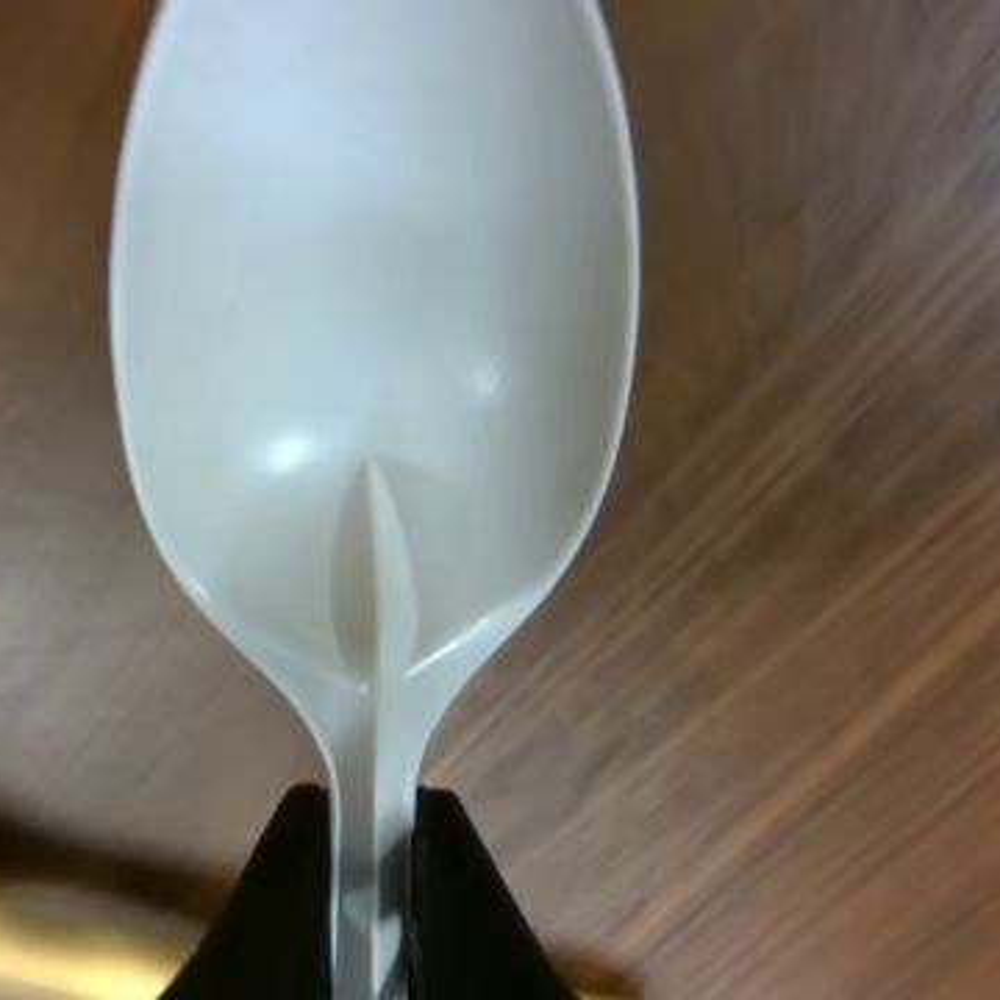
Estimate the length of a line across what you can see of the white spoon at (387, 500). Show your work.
Physical size ~ 5.5 cm
Edge pixels: (140, 500), (598, 500)
Size in the image = 598 - 140 = 458 px
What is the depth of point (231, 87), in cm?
9.0
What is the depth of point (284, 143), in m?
0.091
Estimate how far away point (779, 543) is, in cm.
11.5
